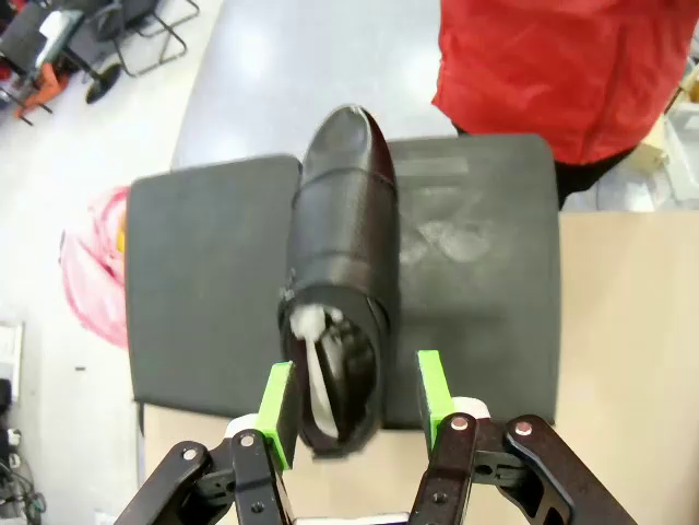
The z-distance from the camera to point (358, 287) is 0.24m.
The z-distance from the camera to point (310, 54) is 1.77m.
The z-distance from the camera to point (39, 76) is 2.13m.
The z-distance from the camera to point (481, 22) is 0.35m.
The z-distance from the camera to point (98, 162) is 1.95m.
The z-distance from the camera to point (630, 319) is 0.35m.
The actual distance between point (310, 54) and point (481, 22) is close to 1.67m.
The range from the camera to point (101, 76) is 2.19m.
